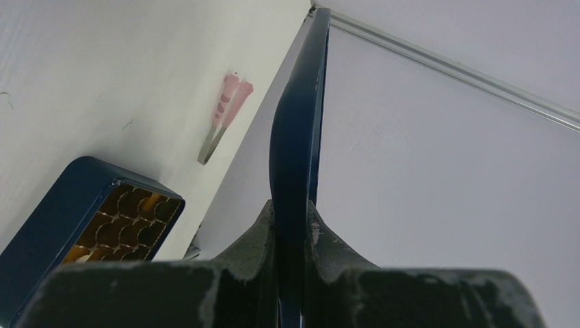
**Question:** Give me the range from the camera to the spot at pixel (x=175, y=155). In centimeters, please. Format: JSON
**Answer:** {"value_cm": 49.6}

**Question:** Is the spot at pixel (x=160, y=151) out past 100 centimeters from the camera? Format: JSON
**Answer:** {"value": false}

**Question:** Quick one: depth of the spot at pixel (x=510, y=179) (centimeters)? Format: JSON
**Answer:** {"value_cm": 69.6}

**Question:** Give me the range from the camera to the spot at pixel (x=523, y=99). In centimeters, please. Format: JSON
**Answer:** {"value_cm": 67.6}

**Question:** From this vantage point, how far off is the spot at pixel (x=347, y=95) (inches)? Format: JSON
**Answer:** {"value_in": 30.3}

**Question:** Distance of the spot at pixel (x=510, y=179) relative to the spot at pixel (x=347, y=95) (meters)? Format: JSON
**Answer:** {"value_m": 0.439}

